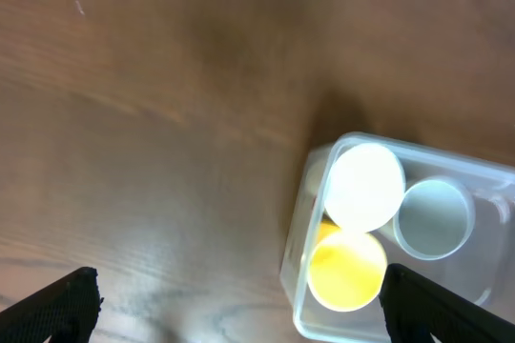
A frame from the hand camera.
Prompt: how much further forward from fingertips to the white cup at pixel (429, 228)
I need it in centimeters. Round it. Answer in a sentence.
Response: The fingertips would come level with the white cup at pixel (429, 228) after a forward move of 18cm.

Prompt: Give me the depth of the yellow cup at pixel (347, 268). I need it in centimeters. Round it. Answer in a sentence.
Response: From where the picture was taken, the yellow cup at pixel (347, 268) is about 31cm away.

Prompt: How far do the fingertips need to slide left or right to match up with the yellow cup at pixel (347, 268)? I need it in centimeters. Round it. Answer in a sentence.
Response: Relative to the jaws, the side-to-side position of the yellow cup at pixel (347, 268) is 11cm to the right.

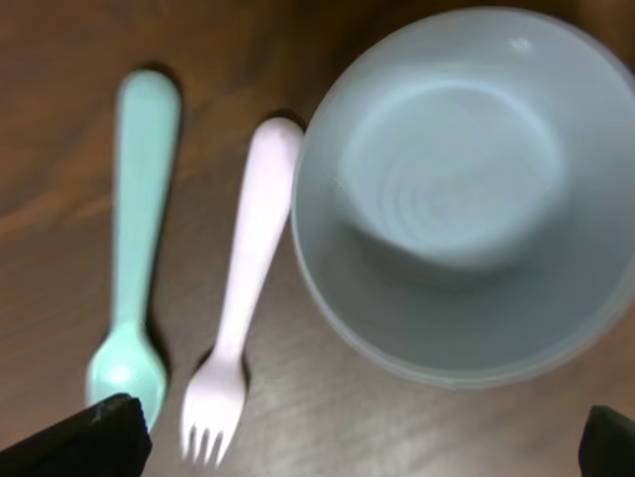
Prompt: how much further forward from fingertips to the mint spoon at pixel (126, 369)
I need it in centimeters. Round it. Answer in a sentence.
Response: The fingertips would come level with the mint spoon at pixel (126, 369) after a forward move of 10cm.

Prompt: Give me the depth of the pale fork at pixel (215, 397). I need it in centimeters. Round it. Answer in a sentence.
Response: From where the picture was taken, the pale fork at pixel (215, 397) is about 21cm away.

Prompt: How far do the fingertips need to slide left or right to match up with the pale fork at pixel (215, 397)? I need it in centimeters. Round it. Answer in a sentence.
Response: Relative to the jaws, the side-to-side position of the pale fork at pixel (215, 397) is 6cm to the left.

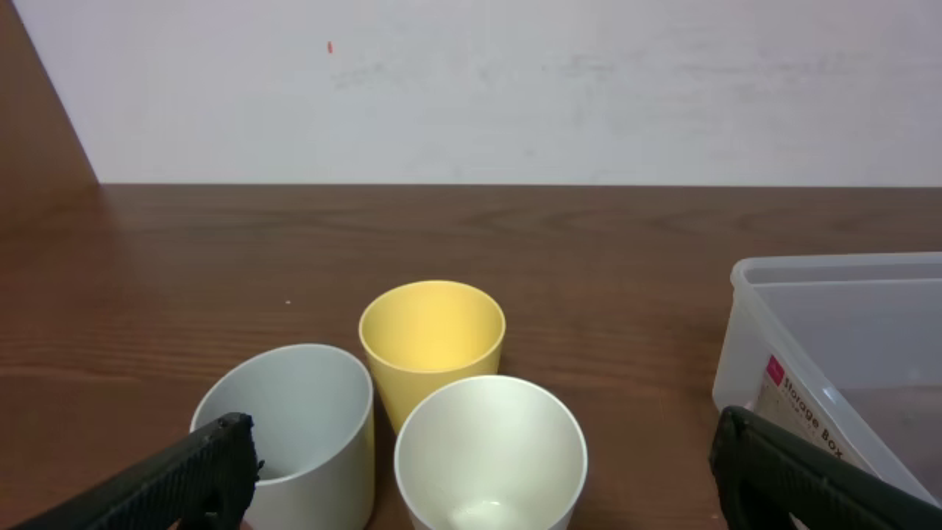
Prompt: how much further forward from fingertips to the container at pixel (832, 346)
I need it in centimeters. Round it. Answer in a sentence.
Response: The fingertips would come level with the container at pixel (832, 346) after a forward move of 18cm.

Prompt: Give me the depth of the yellow cup at pixel (433, 324). I need it in centimeters. Round it. Answer in a sentence.
Response: From where the picture was taken, the yellow cup at pixel (433, 324) is about 30cm away.

Prompt: How far do the fingertips need to slide left or right to match up with the white cup at pixel (492, 457)? I need it in centimeters. Round it. Answer in a sentence.
Response: Relative to the jaws, the side-to-side position of the white cup at pixel (492, 457) is 1cm to the right.

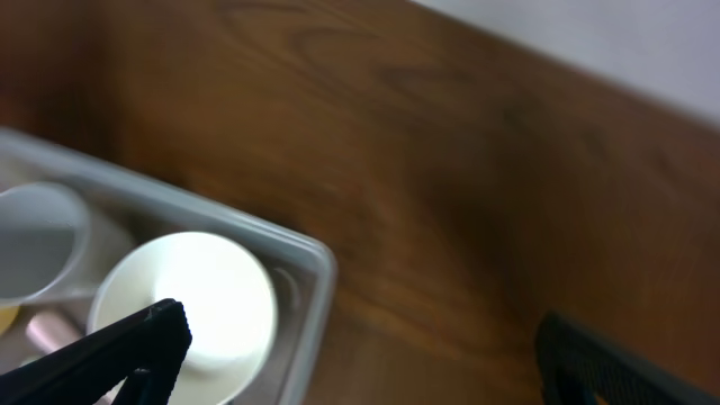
Prompt: how much further forward from fingertips to the white bowl at pixel (228, 296)
I need it in centimeters. Round it. Answer in a sentence.
Response: The fingertips would come level with the white bowl at pixel (228, 296) after a forward move of 14cm.

Prompt: How far do the fingertips need to slide left or right to match up with the white bowl at pixel (228, 296)? I need it in centimeters. Round it. Answer in a sentence.
Response: Relative to the jaws, the side-to-side position of the white bowl at pixel (228, 296) is 9cm to the left.

